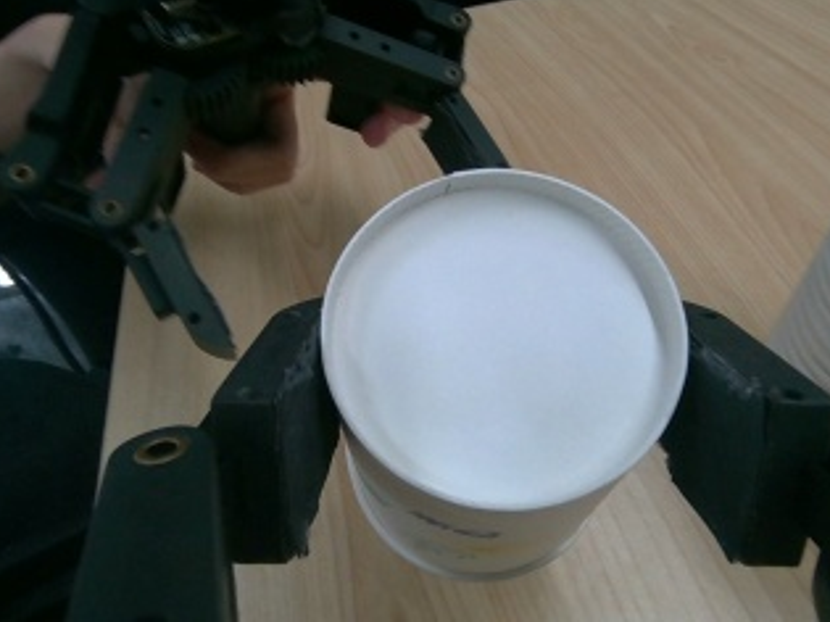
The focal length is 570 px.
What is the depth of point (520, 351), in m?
0.084
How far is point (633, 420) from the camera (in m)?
0.080
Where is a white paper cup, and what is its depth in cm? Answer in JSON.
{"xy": [507, 325], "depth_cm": 8.6}
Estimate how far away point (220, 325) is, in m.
0.148
